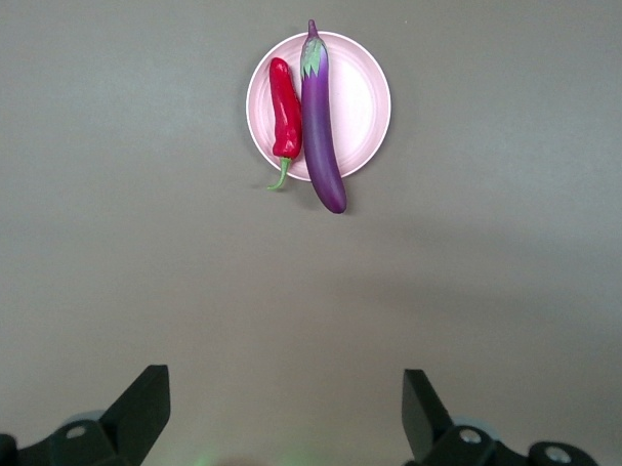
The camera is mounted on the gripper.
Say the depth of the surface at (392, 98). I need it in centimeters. 57.1 centimeters
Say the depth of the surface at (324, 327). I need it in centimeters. 63.0 centimeters
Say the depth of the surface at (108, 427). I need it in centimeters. 11.3 centimeters
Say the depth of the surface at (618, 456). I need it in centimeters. 67.0 centimeters
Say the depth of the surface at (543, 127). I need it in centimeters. 57.7 centimeters
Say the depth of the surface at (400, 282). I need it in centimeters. 61.7 centimeters
